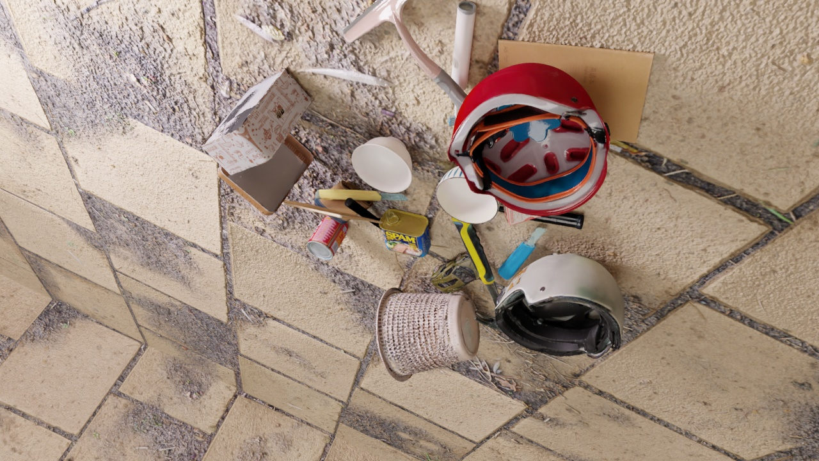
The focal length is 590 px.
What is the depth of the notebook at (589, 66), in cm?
86.0
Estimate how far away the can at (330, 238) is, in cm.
133.6
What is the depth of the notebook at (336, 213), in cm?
119.0
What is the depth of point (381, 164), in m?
1.05
